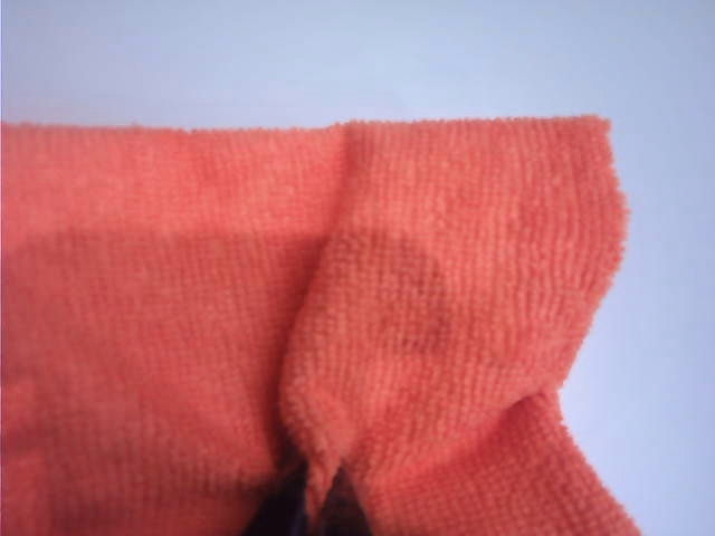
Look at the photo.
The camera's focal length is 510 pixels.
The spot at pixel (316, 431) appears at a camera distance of 9.2 centimeters.
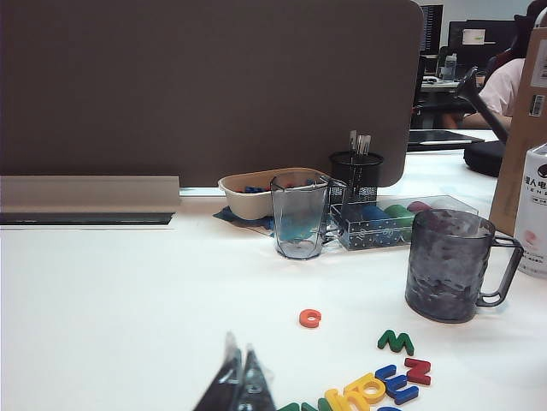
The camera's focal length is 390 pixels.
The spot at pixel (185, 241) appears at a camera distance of 57.4 centimeters.
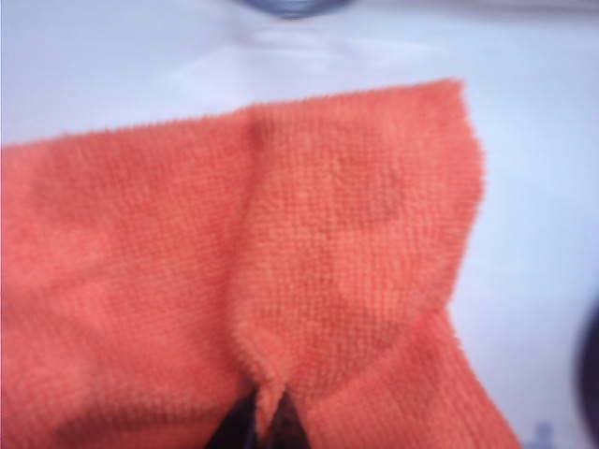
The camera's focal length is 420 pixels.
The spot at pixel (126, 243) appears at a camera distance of 11.0 centimeters.
